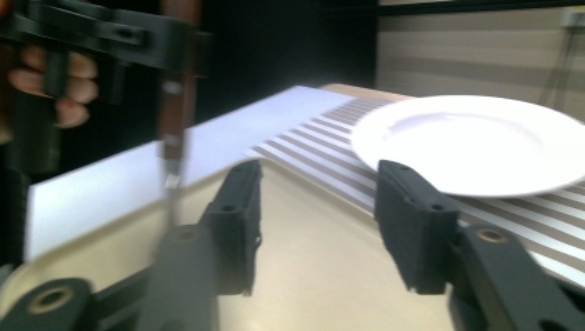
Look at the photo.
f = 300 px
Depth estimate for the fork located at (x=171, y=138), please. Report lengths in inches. Roughly 5.8 inches
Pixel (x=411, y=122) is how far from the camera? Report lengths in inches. Roughly 14.8 inches
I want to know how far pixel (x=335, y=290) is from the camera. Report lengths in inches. Roughly 8.2 inches
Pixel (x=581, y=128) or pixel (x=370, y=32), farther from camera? Pixel (x=370, y=32)
